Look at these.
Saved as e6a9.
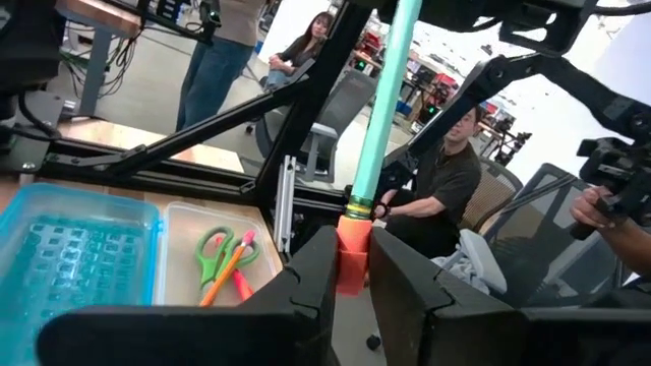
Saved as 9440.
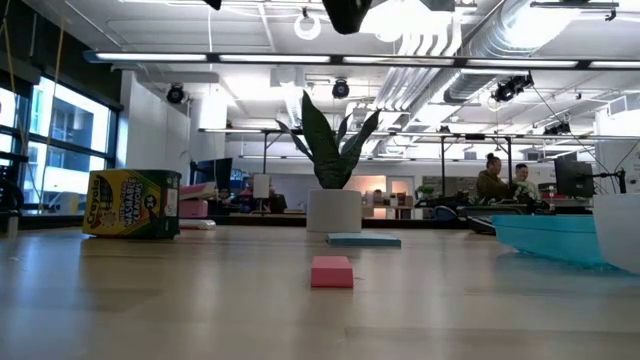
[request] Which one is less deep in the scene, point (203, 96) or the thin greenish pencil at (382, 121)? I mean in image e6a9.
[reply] The thin greenish pencil at (382, 121)
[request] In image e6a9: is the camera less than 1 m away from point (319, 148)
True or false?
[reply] False
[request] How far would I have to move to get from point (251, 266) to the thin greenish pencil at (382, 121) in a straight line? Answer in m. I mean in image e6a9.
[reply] Around 0.373 m
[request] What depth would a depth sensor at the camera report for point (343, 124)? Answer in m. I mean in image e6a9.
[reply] Around 2.154 m
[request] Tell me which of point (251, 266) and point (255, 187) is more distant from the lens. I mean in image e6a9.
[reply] Point (255, 187)
